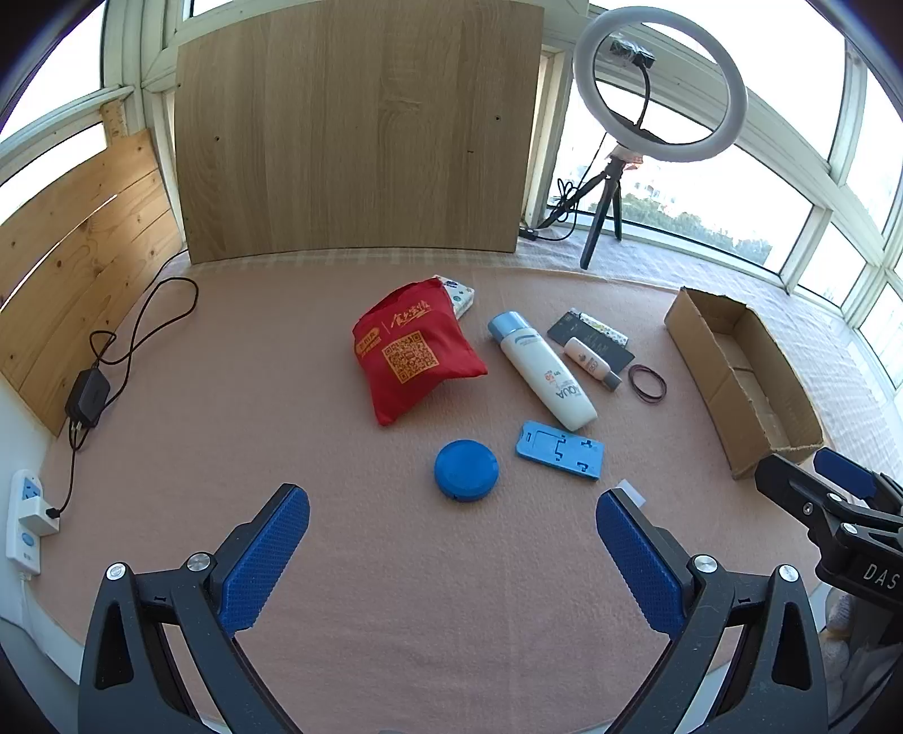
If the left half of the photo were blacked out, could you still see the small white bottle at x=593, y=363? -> yes
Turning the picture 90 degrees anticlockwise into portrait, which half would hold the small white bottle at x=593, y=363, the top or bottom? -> top
